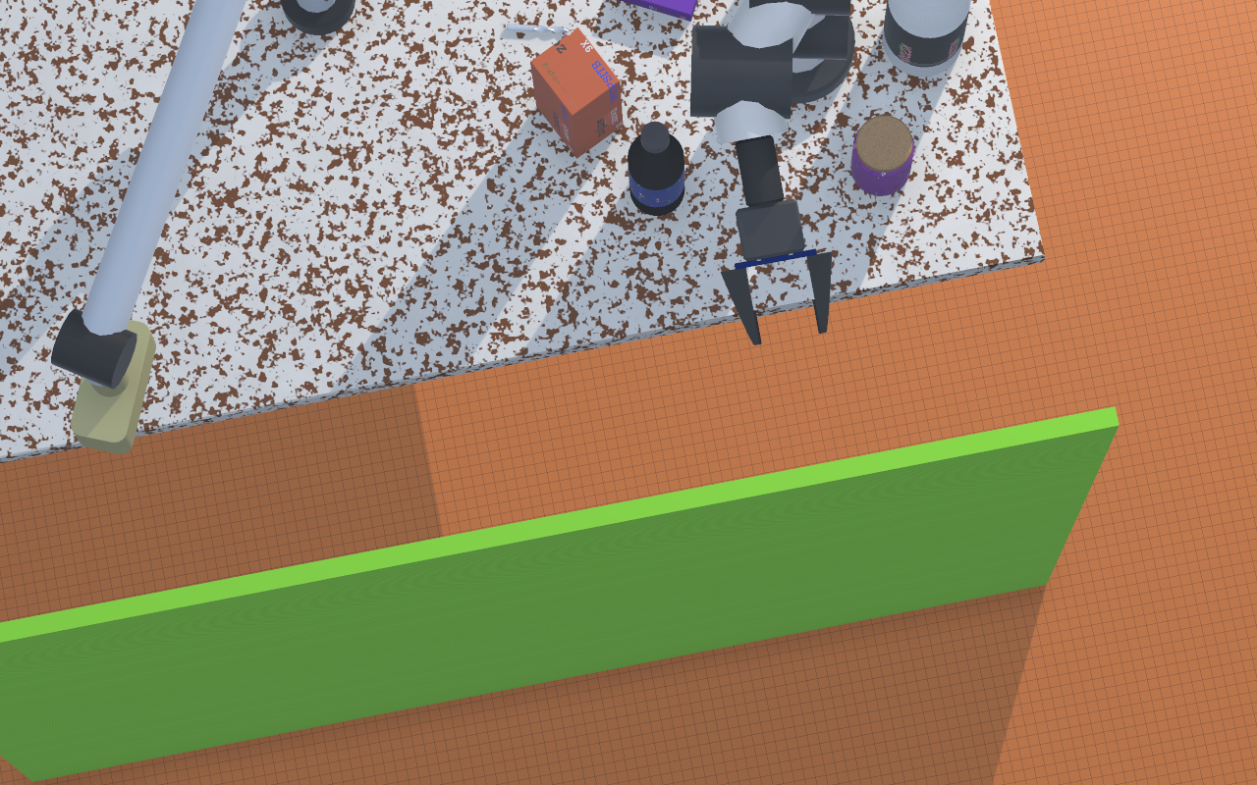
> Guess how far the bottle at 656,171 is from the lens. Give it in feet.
15.9 ft
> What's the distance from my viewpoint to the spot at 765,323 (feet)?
19.1 ft
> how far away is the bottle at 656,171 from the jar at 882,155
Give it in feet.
0.8 ft
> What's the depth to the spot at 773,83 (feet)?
15.8 ft
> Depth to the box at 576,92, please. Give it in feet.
15.9 ft
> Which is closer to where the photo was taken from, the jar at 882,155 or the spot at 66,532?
The jar at 882,155
